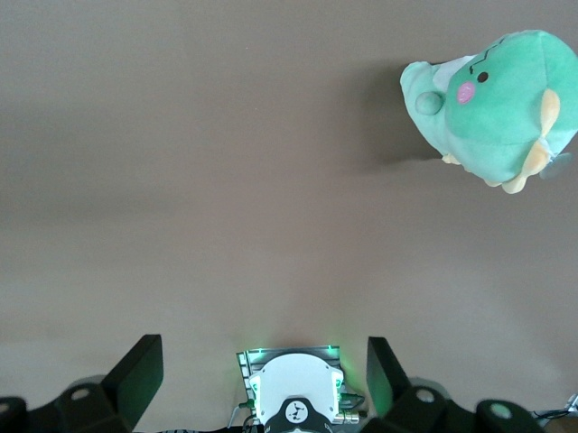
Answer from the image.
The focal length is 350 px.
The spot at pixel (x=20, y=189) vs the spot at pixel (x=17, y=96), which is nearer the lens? the spot at pixel (x=17, y=96)
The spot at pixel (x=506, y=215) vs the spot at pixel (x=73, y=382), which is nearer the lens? the spot at pixel (x=506, y=215)
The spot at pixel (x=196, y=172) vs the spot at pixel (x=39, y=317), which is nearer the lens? the spot at pixel (x=196, y=172)
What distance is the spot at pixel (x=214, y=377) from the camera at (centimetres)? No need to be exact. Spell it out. seventy-one centimetres
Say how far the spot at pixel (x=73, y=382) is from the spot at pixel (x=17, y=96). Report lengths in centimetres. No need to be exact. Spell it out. fifty-eight centimetres
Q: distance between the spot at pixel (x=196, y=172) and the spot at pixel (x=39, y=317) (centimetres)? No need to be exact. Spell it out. forty-two centimetres
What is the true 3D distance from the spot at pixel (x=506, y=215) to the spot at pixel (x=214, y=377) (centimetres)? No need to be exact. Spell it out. sixty-two centimetres
